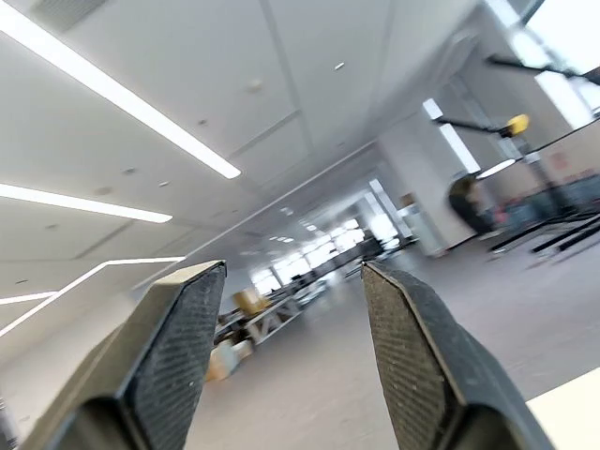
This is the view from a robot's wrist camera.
<question>For this image, determine the depth of pixel (153, 296). Give it in meters.</question>
<answer>Approx. 0.067 meters</answer>
<question>Find the distance between pixel (469, 435) and the camera. Give it in meters.</question>
<answer>Approx. 0.051 meters</answer>
<question>What's the length of the vector from pixel (382, 357) to pixel (185, 422) (meters)?</question>
<answer>Approx. 0.054 meters</answer>
<question>camera to pixel (407, 342) distance pls
Give it in meters.</question>
<answer>Approx. 0.065 meters</answer>
